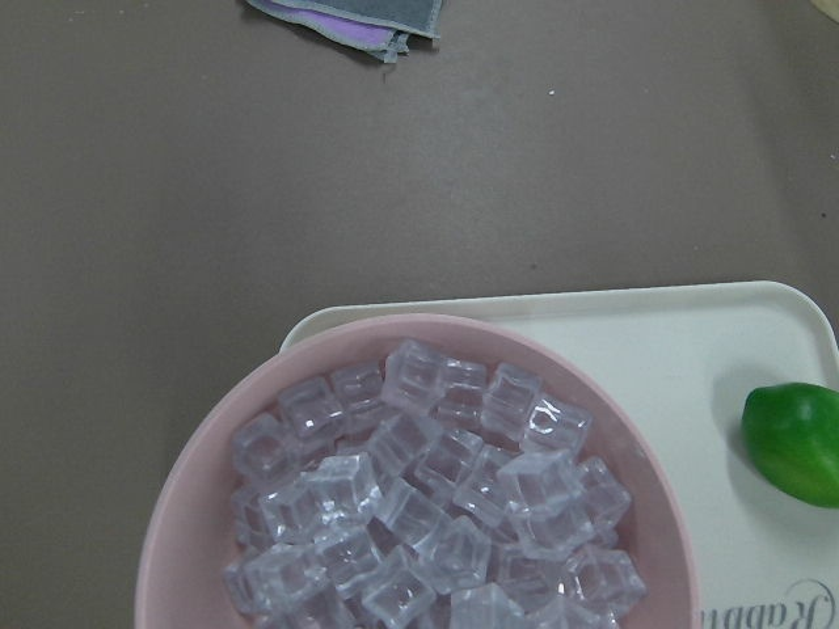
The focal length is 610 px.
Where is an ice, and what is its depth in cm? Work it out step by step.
Position in the image: (557, 426)
Endpoints: (527, 419), (583, 441)
Size in pixels = √((583 - 527)² + (441 - 419)²) = 60 px
Real size ≈ 2.4 cm
Depth = focal length · real size / size in pixels = 610 · 2.4 / 60 = 24.4 cm
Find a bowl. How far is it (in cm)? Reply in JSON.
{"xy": [181, 595], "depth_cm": 23.2}
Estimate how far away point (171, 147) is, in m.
0.377
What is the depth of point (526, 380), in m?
0.256
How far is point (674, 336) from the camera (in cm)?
34.7
